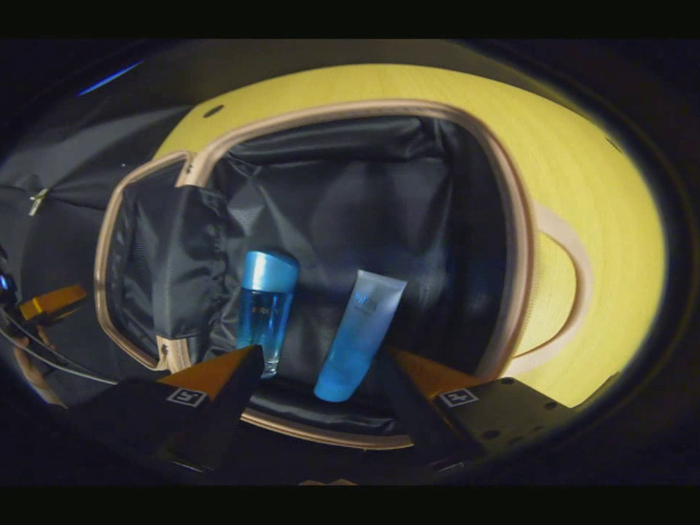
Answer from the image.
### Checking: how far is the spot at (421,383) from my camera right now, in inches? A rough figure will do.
It's about 4 in away.

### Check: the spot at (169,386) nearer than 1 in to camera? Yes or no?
no

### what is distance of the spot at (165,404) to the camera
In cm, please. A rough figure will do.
4 cm from the camera.

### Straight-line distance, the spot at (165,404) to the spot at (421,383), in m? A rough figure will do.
Close to 0.12 m.

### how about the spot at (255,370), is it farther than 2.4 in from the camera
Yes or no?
yes

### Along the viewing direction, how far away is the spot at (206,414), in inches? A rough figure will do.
Roughly 2 in from the viewpoint.

